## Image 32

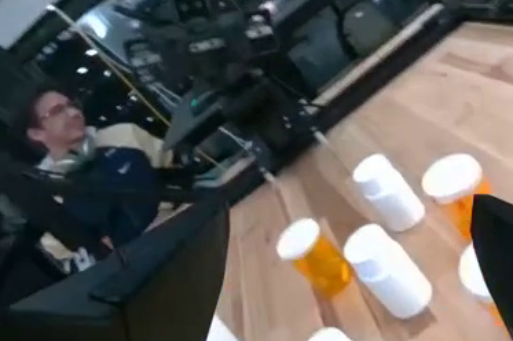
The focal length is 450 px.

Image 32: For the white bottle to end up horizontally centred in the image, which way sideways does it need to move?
Left
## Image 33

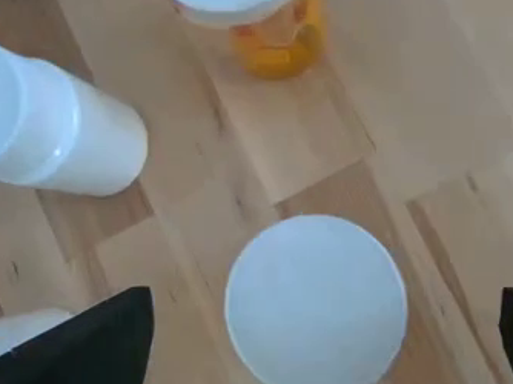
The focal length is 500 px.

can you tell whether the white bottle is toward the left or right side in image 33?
Left
